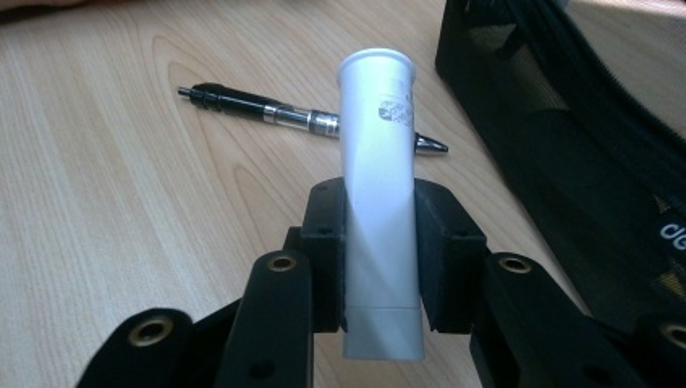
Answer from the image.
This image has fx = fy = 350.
(1) Which is more close to camera, pixel (636, 222) or pixel (50, 131)?
Solution: pixel (636, 222)
(2) depth from camera for pixel (36, 278)
In inches, please. Just the number.
Solution: 5.8
(3) So how far away from us is pixel (660, 126) in this picture (inches)? Just the number.
Solution: 3.7
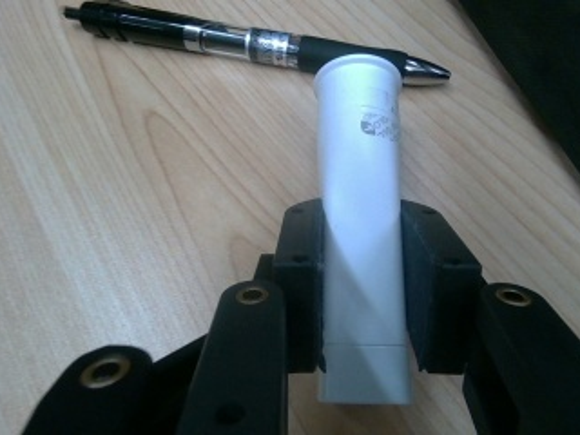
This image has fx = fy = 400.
(4) Which is more close to camera, pixel (151, 180) or pixel (405, 406)?
Solution: pixel (405, 406)
(5) depth from camera for pixel (430, 414)
In inches, please. Just the number.
Solution: 3.6
(6) So how far away from us is pixel (283, 115) in this picture (inches)? Just the number.
Solution: 5.5
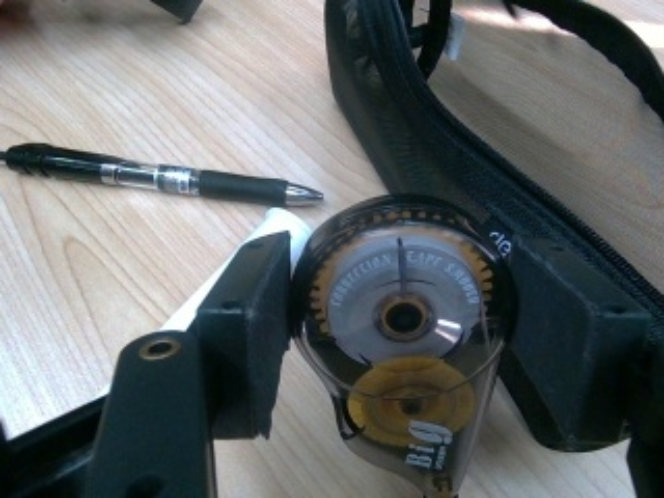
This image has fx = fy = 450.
(7) Which is more close to camera, pixel (50, 266) or pixel (534, 316)?
Solution: pixel (534, 316)
(8) depth from camera for pixel (36, 88)
In inches, please. Just the number.
Solution: 9.5
(9) So how far away from us is pixel (432, 397) in this picture (inches)? Just the number.
Solution: 3.4
